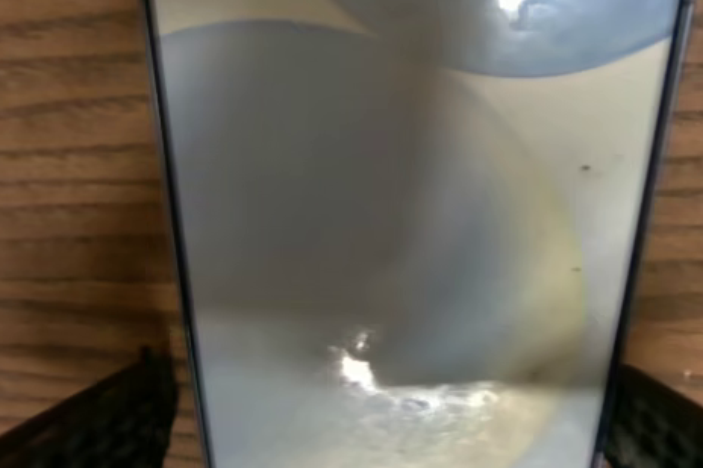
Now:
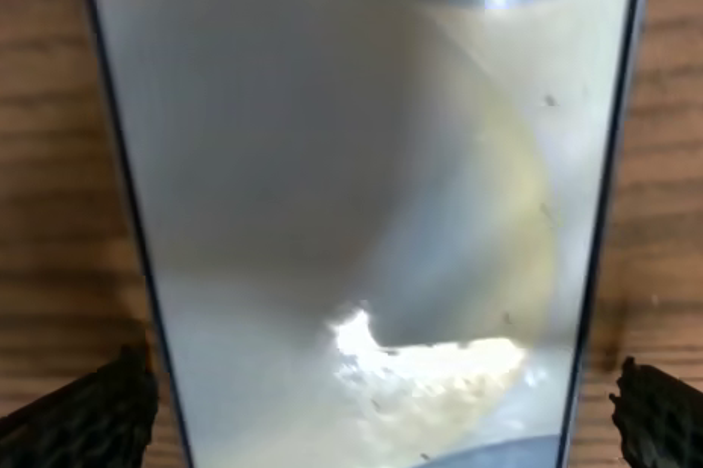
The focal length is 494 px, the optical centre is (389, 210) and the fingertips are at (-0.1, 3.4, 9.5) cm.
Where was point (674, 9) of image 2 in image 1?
out of view
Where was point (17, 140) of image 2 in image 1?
[89, 186]
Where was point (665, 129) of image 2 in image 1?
out of view
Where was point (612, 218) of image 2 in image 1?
[644, 287]
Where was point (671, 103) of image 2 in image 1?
out of view
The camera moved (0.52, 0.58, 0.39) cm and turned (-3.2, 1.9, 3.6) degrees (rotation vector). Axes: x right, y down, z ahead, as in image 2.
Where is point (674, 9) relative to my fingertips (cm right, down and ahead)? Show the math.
Match in image 1: out of view, so can't triangulate
Estimated depth ≈ 7.7 cm
Right of the camera = (x - centre x) · depth / focal length = (674 - 389) · 7.7 / 494 = 4.4 cm
Down from the camera = (y - centre y) · depth / focal length = (9 - 210) · 7.7 / 494 = -3.1 cm
From the fingertips = (right, down, depth) - fingertips = (4.4, -3.1, 7.7) - (-0.1, 3.4, 9.5) = (4.5, -6.5, -1.8) cm
Is that point where the fingertips would close? no
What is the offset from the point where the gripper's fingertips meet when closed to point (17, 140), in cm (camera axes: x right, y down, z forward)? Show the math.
Match in image 1: (89, 186)
Lens distortion: small
Corrected for the turn = (89, 186) rotated by (3.2, -1.9, -3.6) degrees = (63, 177)
Shift in x = 63 - 17 = 46 px
Pixels from centre = 63 - 389 = -326 px
Depth = (focal length · move right - pixels from centre · move ahead) / shift = (494 · 0.52 - (-326) · 0.39) / 46 = (256.88 - (-127.14)) / 46 = 384.02 / 46 = 8.3 cm
Right of the camera = (x - centre x) · depth / focal length = (17 - 389) · 8.3 / 494 = -6.3 cm
Down from the camera = (y - centre y) · depth / focal length = (140 - 210) · 8.3 / 494 = -1.2 cm
From the fingertips = (right, down, depth) - fingertips = (-6.3, -1.2, 8.3) - (-0.1, 3.4, 9.5) = (-6.2, -4.6, -1.2) cm
Is that point where the fingertips would close? no
